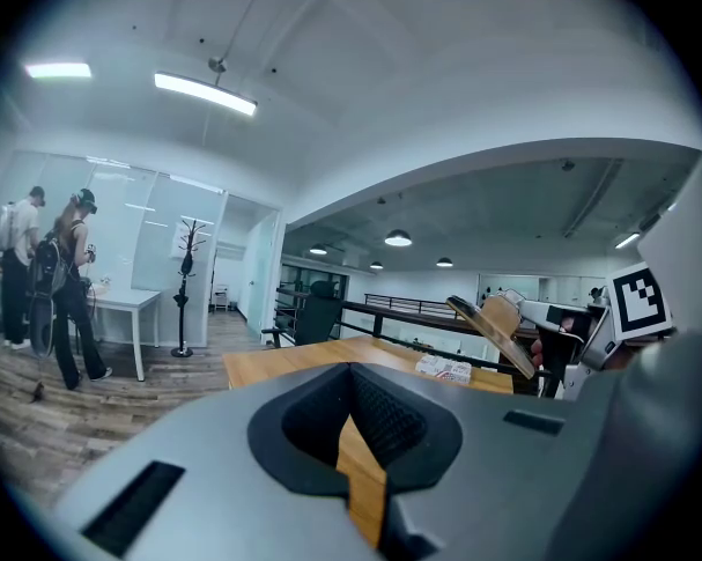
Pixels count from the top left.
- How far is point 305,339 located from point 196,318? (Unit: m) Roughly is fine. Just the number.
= 2.13
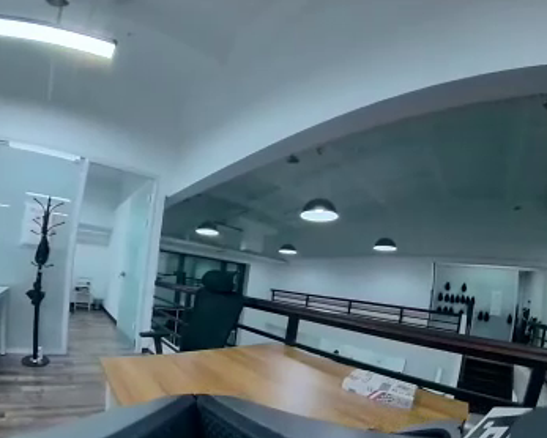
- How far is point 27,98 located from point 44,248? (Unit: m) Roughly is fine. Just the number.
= 2.10
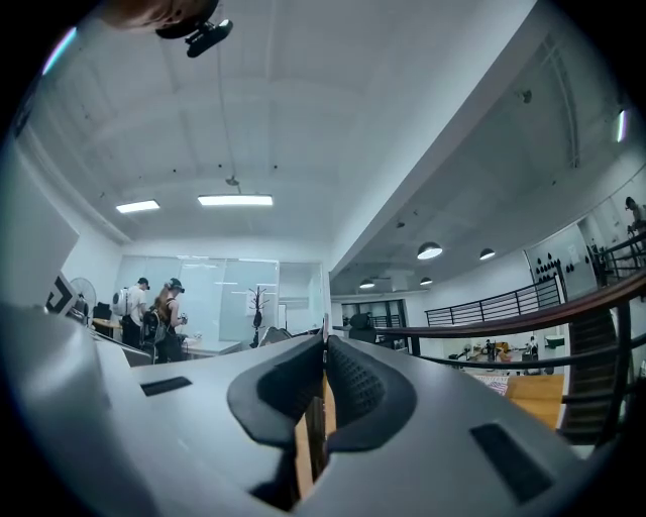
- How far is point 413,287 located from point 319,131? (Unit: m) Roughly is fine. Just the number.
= 7.12
